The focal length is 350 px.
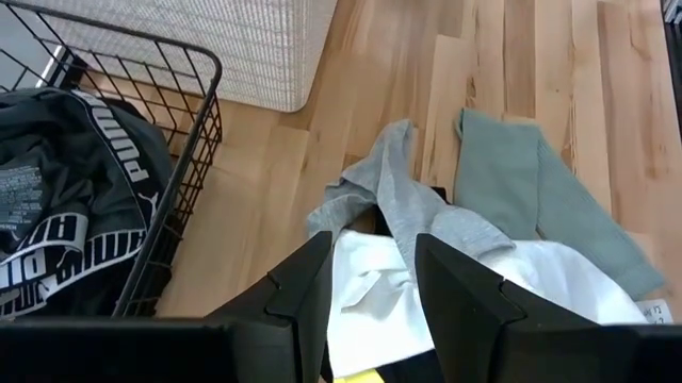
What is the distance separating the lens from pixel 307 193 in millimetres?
375

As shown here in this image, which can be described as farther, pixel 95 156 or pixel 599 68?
pixel 599 68

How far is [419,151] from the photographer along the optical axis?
399mm

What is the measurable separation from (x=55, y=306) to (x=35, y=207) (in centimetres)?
8.2

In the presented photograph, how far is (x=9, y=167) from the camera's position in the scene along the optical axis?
230mm

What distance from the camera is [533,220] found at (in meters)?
0.375

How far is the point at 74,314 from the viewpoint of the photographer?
26.1 cm

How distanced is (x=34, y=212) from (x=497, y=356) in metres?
0.304

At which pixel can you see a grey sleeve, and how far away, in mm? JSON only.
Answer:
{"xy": [394, 202], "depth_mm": 295}

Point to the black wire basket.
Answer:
(129, 192)

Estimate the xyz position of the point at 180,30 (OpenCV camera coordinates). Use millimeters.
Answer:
(-139, -140, 291)

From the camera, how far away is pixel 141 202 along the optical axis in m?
0.256

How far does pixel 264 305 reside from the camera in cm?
6.3

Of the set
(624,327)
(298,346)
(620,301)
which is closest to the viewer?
(624,327)

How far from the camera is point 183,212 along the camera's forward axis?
0.347 m

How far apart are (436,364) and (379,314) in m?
0.055

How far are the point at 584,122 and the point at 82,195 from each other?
535 mm

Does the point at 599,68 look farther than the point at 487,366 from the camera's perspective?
Yes

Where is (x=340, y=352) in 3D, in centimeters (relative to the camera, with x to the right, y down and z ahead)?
(-0.2, 12.6, 27.2)
